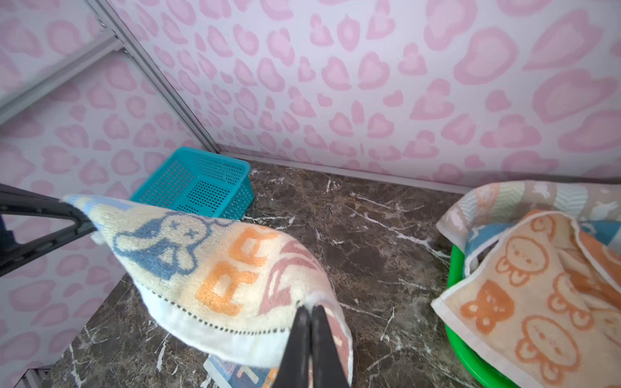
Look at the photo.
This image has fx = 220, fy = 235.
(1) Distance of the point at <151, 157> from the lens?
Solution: 69.2 cm
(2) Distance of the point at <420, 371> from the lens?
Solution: 32.7 cm
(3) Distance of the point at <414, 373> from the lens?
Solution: 32.8 cm
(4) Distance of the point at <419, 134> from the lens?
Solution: 43.8 cm
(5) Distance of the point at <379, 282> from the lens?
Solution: 41.1 cm
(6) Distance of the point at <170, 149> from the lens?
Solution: 73.6 cm
